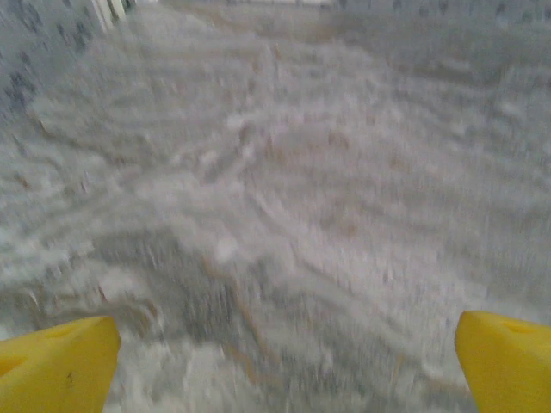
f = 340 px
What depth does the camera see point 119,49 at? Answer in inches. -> 12.3 in
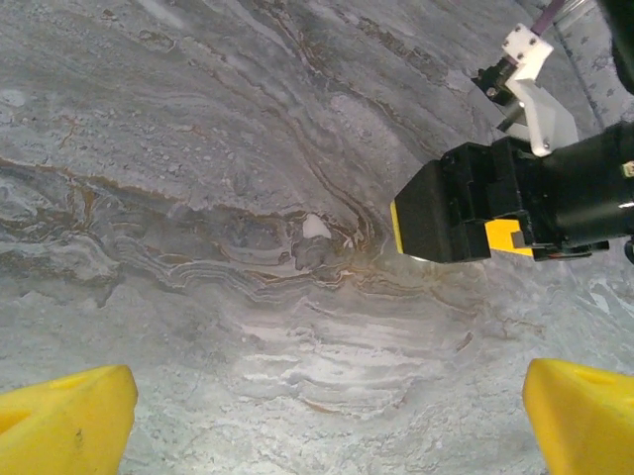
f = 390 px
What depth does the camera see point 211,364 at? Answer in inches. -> 7.9 in
